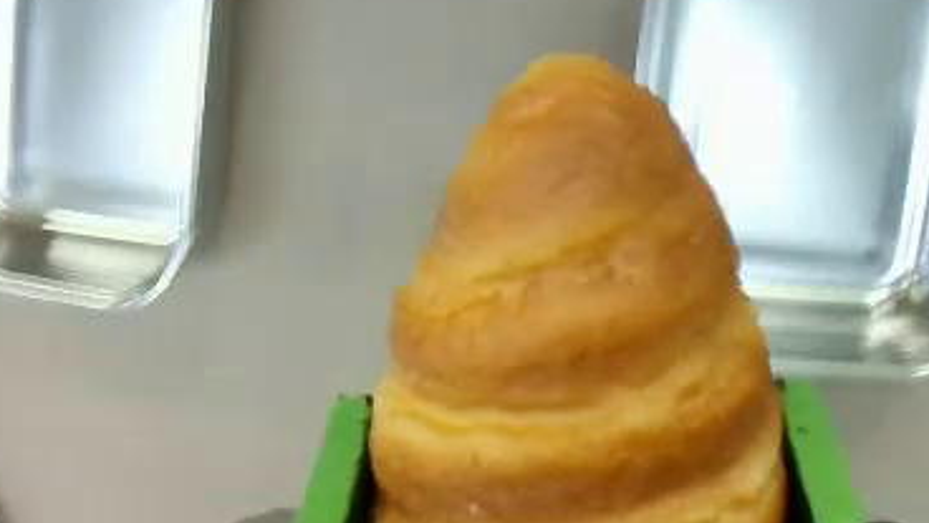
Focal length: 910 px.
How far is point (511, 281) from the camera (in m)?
0.12
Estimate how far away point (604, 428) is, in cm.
11.5
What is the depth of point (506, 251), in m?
0.12
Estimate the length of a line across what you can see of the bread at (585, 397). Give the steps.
Physical size ≈ 5.9 cm
Endpoints: (374, 397), (778, 397)
Apparent size = 778 - 374 = 404 px
